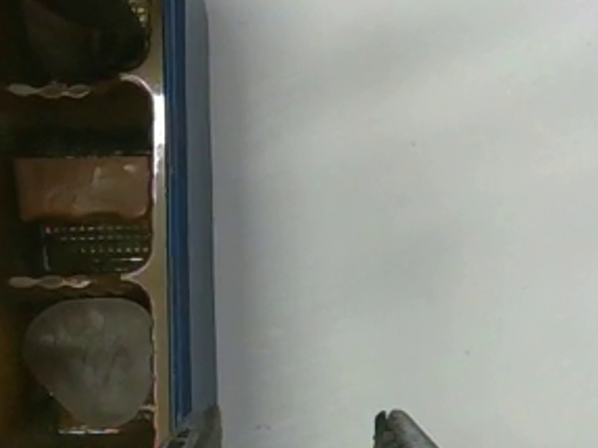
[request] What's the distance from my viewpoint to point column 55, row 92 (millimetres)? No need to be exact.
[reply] 204 mm or so.
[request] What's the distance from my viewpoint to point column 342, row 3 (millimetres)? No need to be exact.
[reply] 252 mm or so.
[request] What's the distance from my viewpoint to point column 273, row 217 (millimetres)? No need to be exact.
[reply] 244 mm or so.
